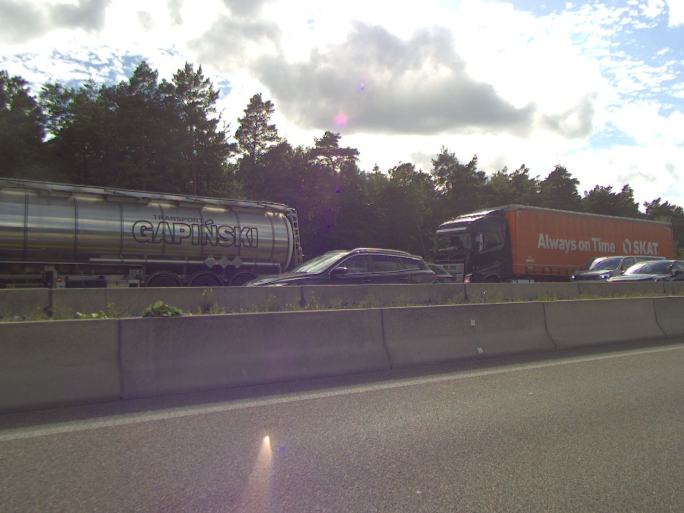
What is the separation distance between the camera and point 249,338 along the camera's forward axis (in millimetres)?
6232

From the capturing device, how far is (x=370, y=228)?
58897 mm

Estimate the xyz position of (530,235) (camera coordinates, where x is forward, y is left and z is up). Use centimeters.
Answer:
(2458, -874, 94)

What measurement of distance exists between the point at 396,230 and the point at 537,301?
50778 millimetres

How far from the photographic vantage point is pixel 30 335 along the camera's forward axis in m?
4.98

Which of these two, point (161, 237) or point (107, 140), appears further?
point (107, 140)

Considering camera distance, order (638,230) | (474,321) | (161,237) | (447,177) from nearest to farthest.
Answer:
(474,321) < (161,237) < (638,230) < (447,177)

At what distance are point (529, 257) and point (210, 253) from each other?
49.6 feet

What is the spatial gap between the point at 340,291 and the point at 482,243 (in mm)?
15339

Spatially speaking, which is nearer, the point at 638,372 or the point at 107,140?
the point at 638,372

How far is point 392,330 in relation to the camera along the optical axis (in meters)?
7.40

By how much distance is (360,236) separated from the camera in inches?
2250

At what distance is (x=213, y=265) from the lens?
16.9 meters

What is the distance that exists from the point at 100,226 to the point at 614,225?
25.7 m

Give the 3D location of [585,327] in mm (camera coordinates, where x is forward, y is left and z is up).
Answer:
(9759, -4465, -1256)

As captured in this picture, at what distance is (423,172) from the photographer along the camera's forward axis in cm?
7751

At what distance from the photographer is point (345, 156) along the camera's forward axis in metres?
57.0

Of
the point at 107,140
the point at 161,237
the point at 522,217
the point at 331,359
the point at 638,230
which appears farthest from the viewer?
the point at 107,140

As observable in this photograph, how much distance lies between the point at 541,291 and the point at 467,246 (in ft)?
43.2

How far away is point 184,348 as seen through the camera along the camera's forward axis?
18.9 feet

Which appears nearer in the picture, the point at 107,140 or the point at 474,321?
the point at 474,321

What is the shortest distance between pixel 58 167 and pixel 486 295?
45080mm

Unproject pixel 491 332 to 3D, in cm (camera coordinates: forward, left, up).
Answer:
(844, -239, -117)
